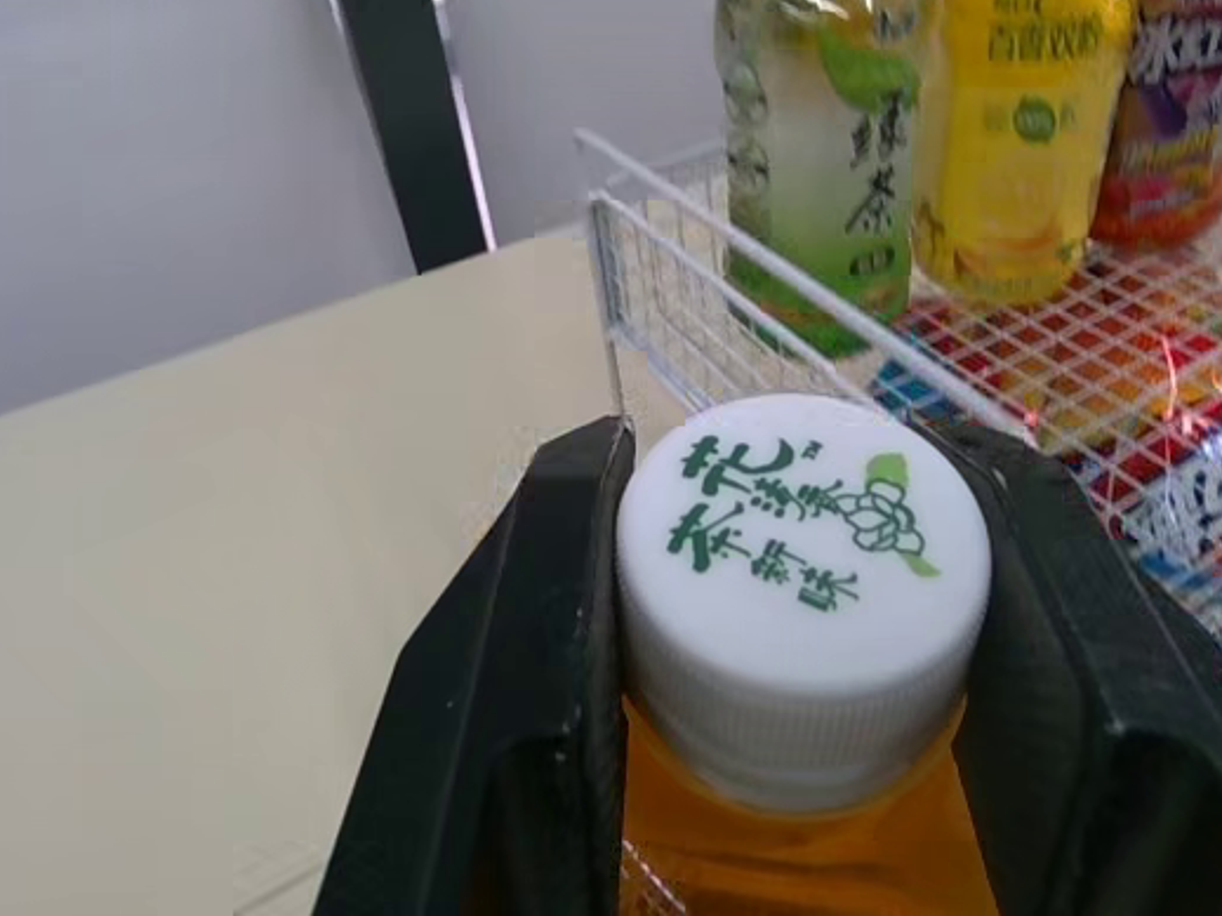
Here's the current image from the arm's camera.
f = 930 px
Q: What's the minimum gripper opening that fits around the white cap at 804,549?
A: 1.1 inches.
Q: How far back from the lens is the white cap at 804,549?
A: 2.9 inches.
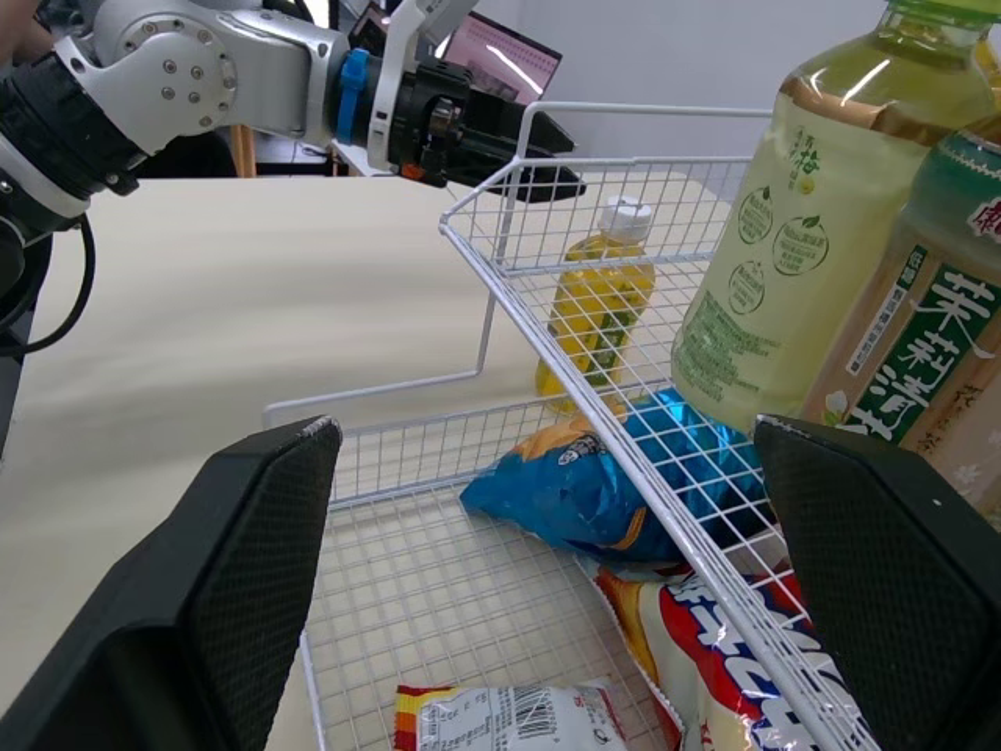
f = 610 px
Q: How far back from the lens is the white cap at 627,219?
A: 14.1 inches.
